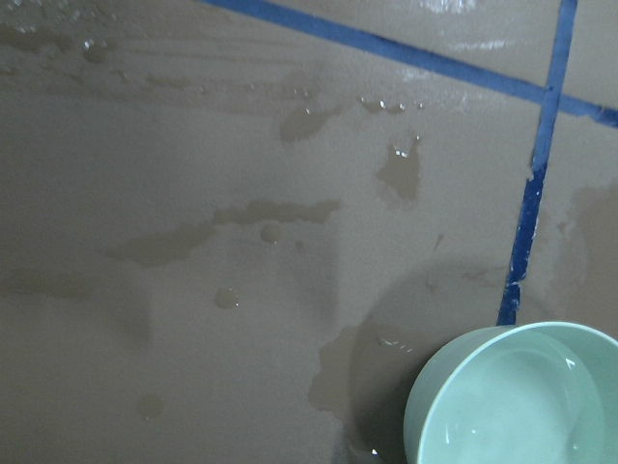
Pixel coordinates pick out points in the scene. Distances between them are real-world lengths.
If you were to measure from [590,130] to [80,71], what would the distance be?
0.870 feet

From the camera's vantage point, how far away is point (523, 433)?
23.1 cm

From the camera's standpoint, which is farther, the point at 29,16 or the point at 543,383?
the point at 543,383

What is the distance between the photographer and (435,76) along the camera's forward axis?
23.5 cm

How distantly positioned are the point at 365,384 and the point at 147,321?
0.111 metres

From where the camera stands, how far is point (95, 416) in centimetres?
20.5

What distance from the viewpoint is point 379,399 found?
0.226m

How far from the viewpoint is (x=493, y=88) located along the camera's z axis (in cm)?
23.9

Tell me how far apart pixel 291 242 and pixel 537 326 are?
11.5cm

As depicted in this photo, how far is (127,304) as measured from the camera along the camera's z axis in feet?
0.684

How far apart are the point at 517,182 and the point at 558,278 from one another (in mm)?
57

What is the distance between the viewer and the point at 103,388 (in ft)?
0.676

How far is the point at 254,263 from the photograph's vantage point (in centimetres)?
21.8

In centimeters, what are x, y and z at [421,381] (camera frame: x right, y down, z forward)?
(5.2, 6.9, 21.0)

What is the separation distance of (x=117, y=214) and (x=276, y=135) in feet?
0.275

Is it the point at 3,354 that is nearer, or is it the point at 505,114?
the point at 3,354

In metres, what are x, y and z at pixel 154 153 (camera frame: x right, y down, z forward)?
(-0.073, -0.038, 0.212)

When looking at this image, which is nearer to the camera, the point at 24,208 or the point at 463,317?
the point at 24,208

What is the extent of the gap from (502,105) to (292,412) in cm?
19.3

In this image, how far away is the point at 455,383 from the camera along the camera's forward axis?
225mm

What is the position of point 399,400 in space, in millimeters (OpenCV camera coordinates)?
(46, 84, 228)
